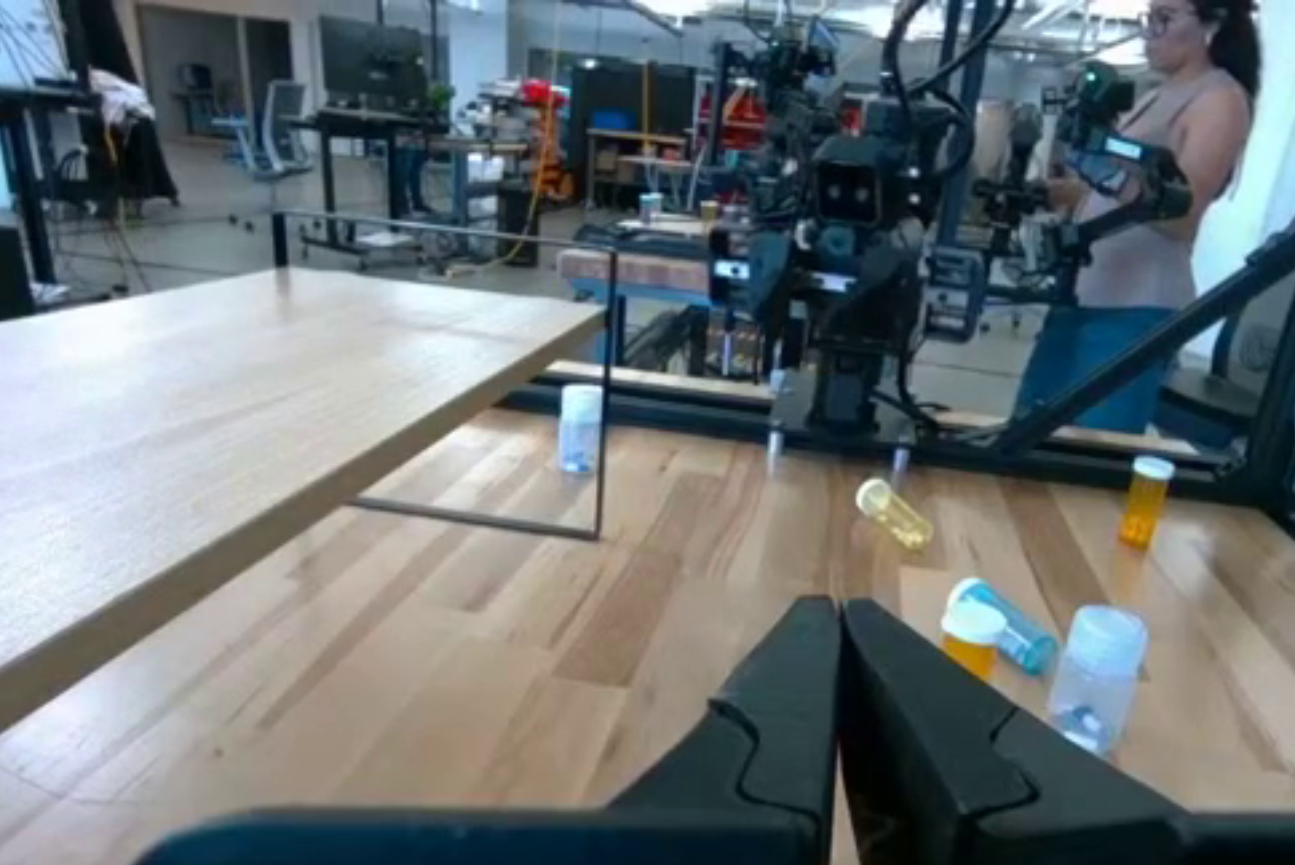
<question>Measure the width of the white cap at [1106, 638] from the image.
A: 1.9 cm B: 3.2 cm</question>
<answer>B</answer>
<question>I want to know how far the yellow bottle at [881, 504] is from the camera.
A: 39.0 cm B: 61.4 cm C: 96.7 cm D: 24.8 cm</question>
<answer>B</answer>
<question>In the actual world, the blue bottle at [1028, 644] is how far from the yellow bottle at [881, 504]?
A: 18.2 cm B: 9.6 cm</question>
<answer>A</answer>
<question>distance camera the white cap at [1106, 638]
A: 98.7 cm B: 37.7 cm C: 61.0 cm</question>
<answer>B</answer>
